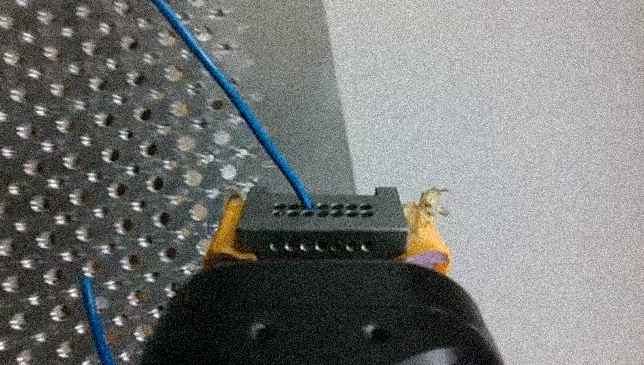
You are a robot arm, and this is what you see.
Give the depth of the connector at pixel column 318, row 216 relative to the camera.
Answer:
~0.115 m.
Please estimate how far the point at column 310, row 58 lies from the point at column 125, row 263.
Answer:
~0.158 m.
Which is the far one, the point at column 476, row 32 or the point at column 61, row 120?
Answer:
The point at column 476, row 32.
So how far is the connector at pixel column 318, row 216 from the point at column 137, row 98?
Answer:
~0.183 m.
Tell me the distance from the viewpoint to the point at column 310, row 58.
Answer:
~0.273 m.
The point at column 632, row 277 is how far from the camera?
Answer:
~0.303 m.
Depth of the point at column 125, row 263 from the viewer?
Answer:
~0.253 m.
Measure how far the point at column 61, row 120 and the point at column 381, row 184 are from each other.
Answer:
~0.185 m.
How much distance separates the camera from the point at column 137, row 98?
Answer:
~0.256 m.
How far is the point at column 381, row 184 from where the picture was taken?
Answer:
~0.278 m.
